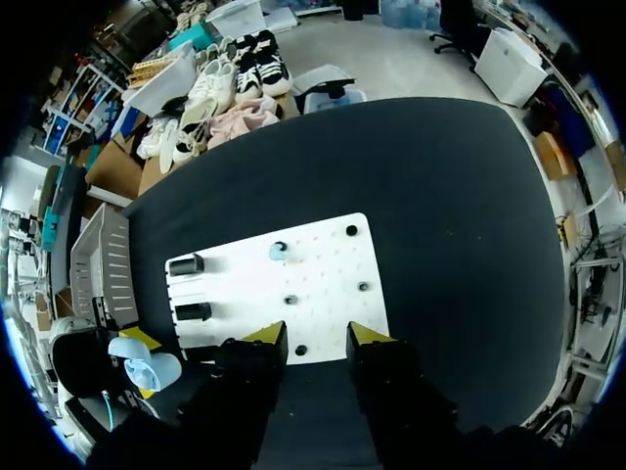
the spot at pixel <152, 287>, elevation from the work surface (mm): 0
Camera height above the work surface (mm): 231
